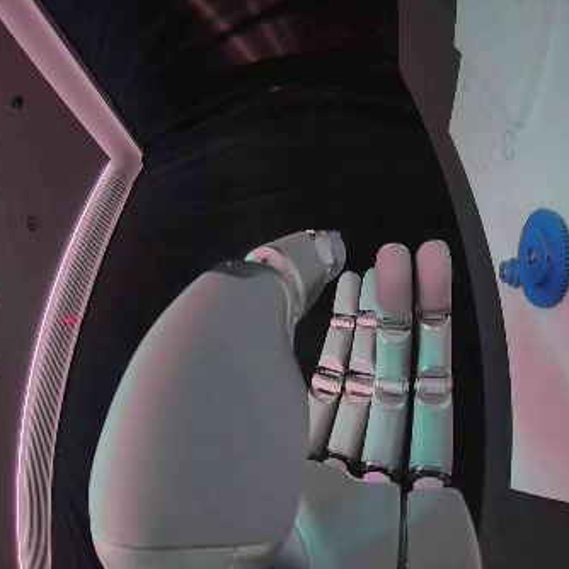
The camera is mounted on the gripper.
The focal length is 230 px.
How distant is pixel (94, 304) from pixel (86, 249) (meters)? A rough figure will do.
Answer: 0.29 meters
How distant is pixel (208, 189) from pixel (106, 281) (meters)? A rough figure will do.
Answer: 0.73 meters
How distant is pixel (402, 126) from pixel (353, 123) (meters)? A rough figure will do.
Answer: 0.20 meters
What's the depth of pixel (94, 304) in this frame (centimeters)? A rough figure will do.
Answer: 105 centimeters
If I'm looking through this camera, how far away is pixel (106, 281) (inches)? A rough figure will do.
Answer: 42 inches
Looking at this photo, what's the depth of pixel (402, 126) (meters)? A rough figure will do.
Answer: 0.78 meters
